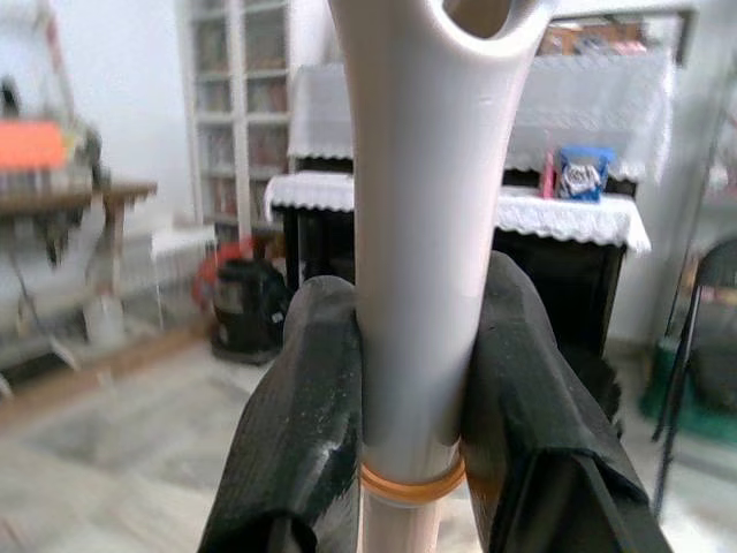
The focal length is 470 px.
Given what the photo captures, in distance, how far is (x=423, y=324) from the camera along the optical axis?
7.0cm

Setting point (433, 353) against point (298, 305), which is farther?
point (298, 305)

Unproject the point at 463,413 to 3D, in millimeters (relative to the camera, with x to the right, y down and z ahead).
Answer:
(16, 24, 83)

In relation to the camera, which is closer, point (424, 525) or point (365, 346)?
point (365, 346)

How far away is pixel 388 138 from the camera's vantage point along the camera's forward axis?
0.061 metres

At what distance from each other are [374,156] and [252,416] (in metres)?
0.040

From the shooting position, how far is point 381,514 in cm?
10.0

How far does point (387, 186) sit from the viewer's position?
0.064 metres

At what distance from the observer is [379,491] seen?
3.59 inches

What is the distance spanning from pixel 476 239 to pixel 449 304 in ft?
0.034

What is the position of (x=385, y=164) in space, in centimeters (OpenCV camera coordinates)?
(0.1, -1.5, 6.3)

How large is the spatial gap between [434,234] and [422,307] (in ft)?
0.037

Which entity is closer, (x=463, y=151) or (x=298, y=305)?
(x=463, y=151)

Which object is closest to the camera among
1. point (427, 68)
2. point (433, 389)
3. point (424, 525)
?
point (427, 68)

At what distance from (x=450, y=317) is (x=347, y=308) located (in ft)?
0.065

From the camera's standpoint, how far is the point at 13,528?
1.039 meters

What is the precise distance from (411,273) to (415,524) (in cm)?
6.4

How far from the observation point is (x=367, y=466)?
9.0 centimetres

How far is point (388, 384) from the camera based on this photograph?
0.077 metres

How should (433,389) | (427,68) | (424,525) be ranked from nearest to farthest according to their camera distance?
(427,68) → (433,389) → (424,525)

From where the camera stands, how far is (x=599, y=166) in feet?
4.500

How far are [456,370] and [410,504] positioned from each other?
0.113 ft

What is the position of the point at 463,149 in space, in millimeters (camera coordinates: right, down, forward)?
(11, -17, 60)
